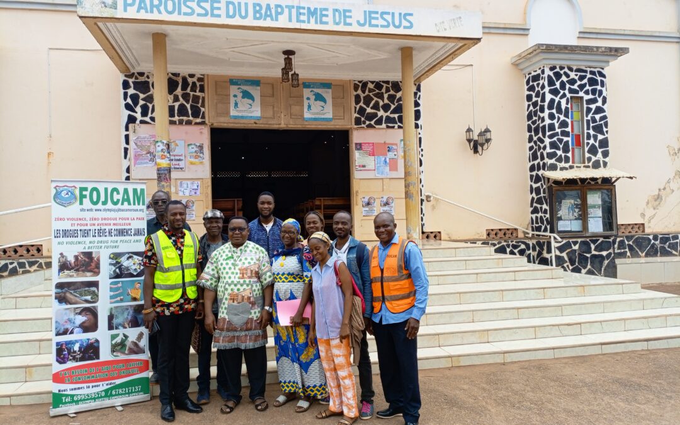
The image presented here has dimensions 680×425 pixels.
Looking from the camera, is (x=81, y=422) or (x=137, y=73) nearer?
(x=81, y=422)

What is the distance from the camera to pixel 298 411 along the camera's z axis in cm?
386

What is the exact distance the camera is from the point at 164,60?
6309 millimetres

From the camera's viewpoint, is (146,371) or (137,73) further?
(137,73)

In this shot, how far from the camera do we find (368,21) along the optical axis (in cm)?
626

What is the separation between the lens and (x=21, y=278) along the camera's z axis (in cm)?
613

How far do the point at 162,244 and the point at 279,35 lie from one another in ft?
12.5

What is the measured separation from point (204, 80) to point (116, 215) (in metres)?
4.58

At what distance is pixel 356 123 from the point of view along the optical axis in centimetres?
873

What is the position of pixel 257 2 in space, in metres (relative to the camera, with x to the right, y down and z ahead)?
(-1.03, -2.61, 5.86)

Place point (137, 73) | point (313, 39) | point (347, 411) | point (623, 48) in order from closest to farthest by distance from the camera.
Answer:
1. point (347, 411)
2. point (313, 39)
3. point (137, 73)
4. point (623, 48)

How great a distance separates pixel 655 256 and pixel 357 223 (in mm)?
6713

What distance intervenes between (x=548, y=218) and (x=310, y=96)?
533cm

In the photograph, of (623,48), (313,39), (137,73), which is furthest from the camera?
(623,48)

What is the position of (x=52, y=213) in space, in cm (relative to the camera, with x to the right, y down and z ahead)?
(-241, 1, 395)

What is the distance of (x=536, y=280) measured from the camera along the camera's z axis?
716cm

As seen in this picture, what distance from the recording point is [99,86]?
8.03m

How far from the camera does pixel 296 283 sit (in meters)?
3.90

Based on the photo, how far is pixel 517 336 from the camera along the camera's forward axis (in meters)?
5.55

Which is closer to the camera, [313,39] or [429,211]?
[313,39]

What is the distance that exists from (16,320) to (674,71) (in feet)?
42.8

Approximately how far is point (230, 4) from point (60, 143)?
13.8ft

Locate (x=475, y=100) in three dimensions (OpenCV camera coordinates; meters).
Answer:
(2.79, -2.31, 9.67)
